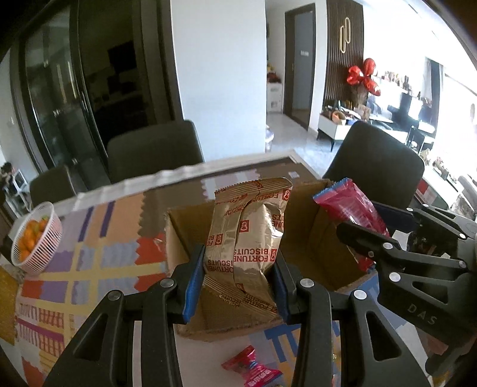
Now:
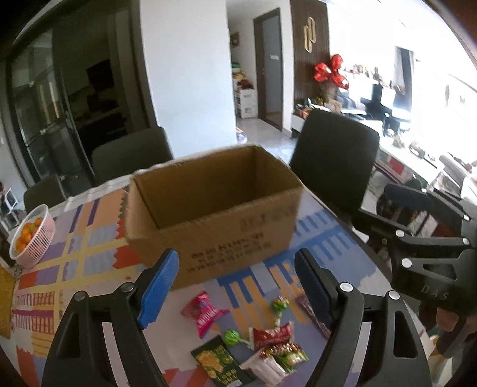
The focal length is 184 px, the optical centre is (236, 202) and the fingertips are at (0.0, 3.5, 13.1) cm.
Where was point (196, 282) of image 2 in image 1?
[240, 334]
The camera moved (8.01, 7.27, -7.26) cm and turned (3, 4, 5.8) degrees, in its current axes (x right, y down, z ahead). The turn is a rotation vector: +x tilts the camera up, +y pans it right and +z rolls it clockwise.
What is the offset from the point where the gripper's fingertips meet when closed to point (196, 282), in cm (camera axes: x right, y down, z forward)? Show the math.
Same point in image 1: (240, 334)
Lens distortion: too large to triangulate
Estimated depth ≈ 28.0 cm
Right of the camera ≈ -6.6 cm
Down from the camera ≈ 13.2 cm
From the fingertips = (right, down, depth) − fingertips = (-6.6, 13.2, 28.0) − (0.0, 3.5, 13.1) = (-6.6, 9.7, 14.9) cm
Would the fingertips close on that exact spot? no
